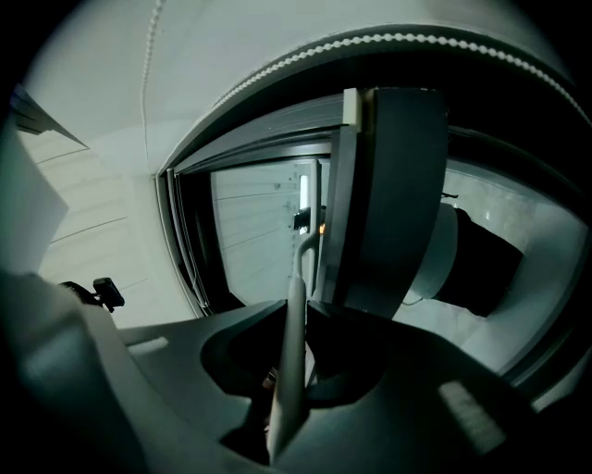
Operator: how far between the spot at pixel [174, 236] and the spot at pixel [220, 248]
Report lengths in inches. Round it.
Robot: 30 in.
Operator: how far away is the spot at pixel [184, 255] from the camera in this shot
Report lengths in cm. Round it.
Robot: 62 cm.
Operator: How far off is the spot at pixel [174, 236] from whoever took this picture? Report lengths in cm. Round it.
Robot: 107 cm.
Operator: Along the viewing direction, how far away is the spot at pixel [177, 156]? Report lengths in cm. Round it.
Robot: 31 cm.
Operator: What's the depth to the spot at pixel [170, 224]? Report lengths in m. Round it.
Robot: 1.02 m.
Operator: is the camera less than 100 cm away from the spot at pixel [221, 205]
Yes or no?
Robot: No.
